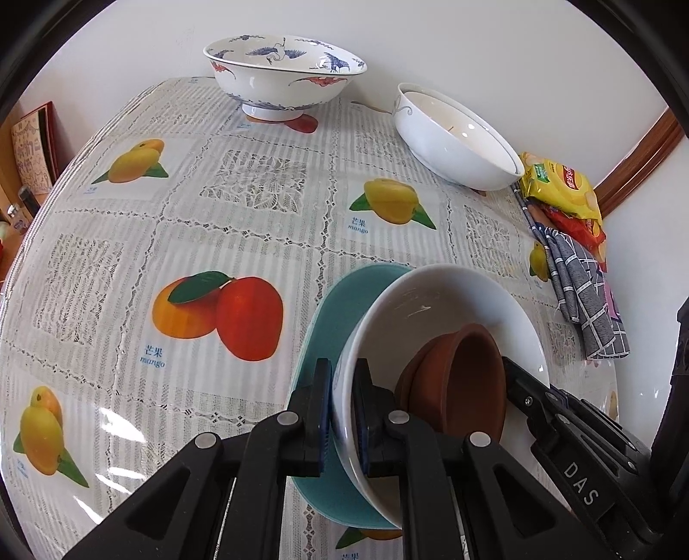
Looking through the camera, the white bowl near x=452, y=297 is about 13 cm away.
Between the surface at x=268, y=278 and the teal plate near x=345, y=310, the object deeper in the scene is the surface at x=268, y=278.
